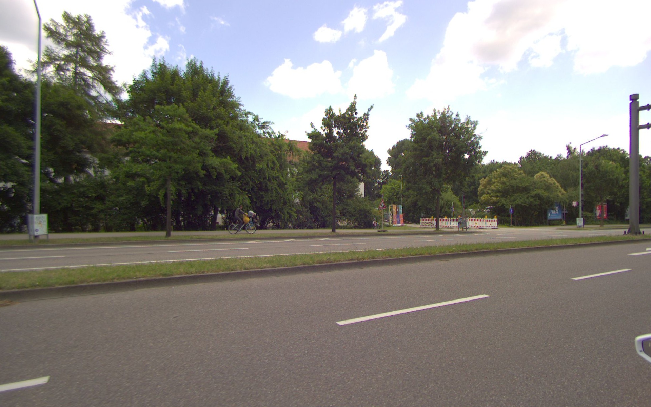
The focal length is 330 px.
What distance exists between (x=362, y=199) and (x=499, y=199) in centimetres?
2437

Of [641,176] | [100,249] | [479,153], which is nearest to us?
[100,249]

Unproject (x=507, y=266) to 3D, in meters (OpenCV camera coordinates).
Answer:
(4.45, 1.43, 8.28)

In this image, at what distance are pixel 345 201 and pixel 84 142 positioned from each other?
71.5 ft

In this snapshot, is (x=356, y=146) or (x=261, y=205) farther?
(x=261, y=205)

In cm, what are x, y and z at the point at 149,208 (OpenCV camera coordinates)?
(-1298, 18, 2424)

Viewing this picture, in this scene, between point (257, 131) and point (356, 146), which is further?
point (257, 131)

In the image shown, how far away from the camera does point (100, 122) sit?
1170 inches

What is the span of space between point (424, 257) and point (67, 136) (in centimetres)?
2328

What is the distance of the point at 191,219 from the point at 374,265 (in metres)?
24.6

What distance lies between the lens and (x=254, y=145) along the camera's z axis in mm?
26980

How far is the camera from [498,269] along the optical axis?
7841 millimetres

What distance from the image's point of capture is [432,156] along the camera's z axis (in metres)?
25.5

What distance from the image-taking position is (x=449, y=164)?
26.1 m

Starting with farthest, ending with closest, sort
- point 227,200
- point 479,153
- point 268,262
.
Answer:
point 479,153, point 227,200, point 268,262

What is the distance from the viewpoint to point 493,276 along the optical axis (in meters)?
7.15

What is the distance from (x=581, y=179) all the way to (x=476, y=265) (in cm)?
4582

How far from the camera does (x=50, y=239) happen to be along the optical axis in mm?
14711

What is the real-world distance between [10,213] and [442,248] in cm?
2890

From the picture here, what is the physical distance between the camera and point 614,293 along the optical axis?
19.4 ft

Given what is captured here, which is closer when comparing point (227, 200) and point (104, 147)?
point (227, 200)

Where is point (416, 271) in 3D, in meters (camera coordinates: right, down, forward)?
(1.97, 1.41, 7.43)

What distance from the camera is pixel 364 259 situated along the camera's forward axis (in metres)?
8.18
